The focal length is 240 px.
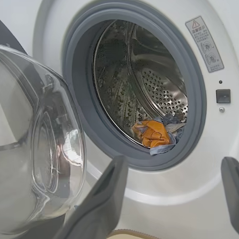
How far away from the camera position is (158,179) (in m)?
0.503

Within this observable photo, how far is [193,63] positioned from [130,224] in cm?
44.3

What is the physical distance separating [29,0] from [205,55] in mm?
366

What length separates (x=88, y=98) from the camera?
23.91 inches

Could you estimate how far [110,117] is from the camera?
2.128 feet

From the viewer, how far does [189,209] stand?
1.486 feet

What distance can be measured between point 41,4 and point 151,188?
0.431m

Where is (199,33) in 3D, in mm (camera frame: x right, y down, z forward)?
(115, -126, 341)

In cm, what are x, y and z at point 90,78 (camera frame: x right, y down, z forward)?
(-6.8, -9.9, 60.9)

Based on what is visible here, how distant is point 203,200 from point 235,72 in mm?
244

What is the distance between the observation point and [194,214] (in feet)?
1.471

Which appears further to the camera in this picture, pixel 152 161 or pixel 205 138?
pixel 152 161

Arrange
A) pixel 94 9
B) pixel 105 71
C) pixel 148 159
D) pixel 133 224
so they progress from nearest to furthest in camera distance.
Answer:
1. pixel 94 9
2. pixel 148 159
3. pixel 133 224
4. pixel 105 71

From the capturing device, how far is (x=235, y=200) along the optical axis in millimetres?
75

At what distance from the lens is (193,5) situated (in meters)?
0.333

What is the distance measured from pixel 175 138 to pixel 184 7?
12.66 inches

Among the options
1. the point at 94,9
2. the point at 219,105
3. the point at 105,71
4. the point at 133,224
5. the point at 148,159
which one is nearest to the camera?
the point at 219,105

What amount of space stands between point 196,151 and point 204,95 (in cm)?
10.7

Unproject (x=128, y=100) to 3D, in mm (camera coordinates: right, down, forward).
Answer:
(31, -68, 862)

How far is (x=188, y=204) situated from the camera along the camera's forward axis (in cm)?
44.8

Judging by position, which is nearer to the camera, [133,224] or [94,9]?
[94,9]

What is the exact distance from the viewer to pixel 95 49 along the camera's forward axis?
1.912 ft

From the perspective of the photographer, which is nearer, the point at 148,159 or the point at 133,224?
the point at 148,159
